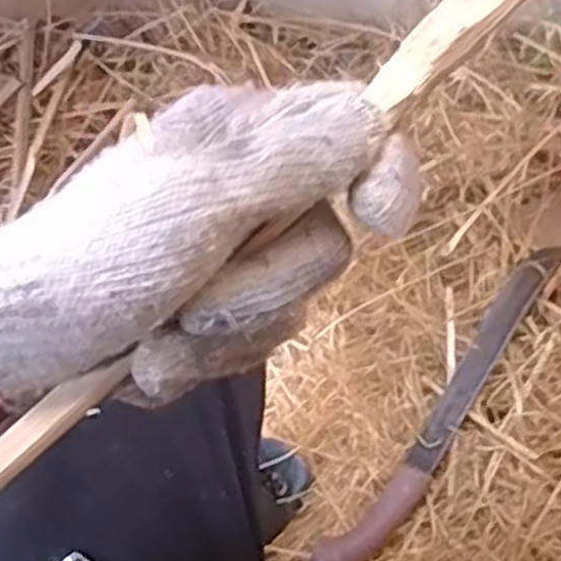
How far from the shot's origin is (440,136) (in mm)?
956

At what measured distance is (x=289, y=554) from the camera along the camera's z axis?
0.773 metres

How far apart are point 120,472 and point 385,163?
0.942 ft

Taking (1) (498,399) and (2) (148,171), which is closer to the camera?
(2) (148,171)

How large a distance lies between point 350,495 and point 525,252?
1.046 ft

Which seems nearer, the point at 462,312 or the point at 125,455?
the point at 125,455

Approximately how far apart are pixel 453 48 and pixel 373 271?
66.6 centimetres

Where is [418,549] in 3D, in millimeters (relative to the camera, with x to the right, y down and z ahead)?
(132, 256, 753)

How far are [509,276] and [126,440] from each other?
52.5 centimetres

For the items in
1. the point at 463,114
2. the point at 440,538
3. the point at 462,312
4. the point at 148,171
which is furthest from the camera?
the point at 463,114

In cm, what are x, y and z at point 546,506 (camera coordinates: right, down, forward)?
(23.6, 20.1, 70.2)

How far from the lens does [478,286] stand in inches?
33.94

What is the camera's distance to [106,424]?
46.0 centimetres

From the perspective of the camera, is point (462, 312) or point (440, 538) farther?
point (462, 312)

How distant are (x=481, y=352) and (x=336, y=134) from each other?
63.0cm

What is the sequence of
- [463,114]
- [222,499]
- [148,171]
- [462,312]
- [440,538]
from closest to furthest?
[148,171]
[222,499]
[440,538]
[462,312]
[463,114]

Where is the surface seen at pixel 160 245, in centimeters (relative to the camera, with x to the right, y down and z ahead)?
(-3.1, -0.9, 21.7)

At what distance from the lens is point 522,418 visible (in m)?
0.757

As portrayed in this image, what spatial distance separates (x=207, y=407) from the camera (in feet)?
1.510

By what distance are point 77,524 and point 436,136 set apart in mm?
655

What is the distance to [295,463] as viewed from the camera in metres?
0.809

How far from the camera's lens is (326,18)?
3.363ft

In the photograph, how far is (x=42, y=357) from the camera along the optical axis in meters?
0.245
